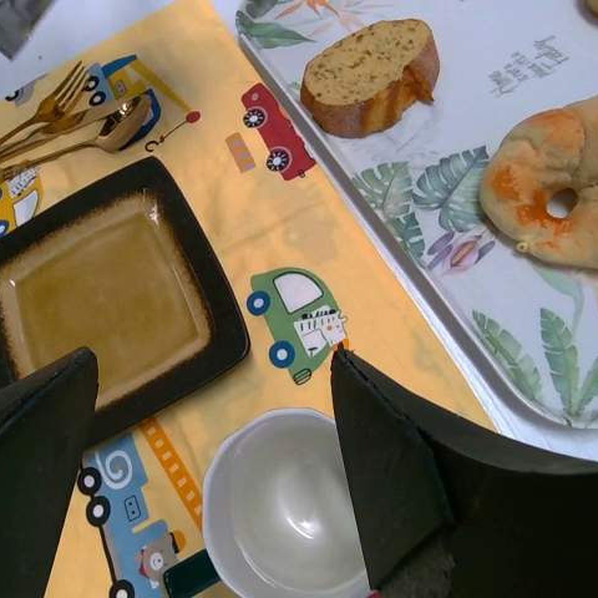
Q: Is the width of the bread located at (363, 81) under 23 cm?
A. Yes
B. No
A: A
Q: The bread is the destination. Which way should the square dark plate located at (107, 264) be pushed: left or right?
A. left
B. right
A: B
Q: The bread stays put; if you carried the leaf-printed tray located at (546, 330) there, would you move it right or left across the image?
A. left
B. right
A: A
